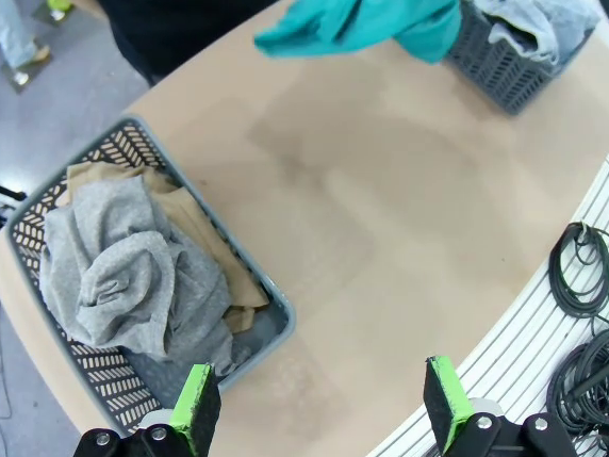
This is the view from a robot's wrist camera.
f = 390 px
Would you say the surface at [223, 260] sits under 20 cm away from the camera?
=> no
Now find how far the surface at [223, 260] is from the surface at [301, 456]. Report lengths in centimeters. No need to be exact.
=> roughly 27 cm
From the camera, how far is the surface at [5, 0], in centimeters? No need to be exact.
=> roughly 114 cm
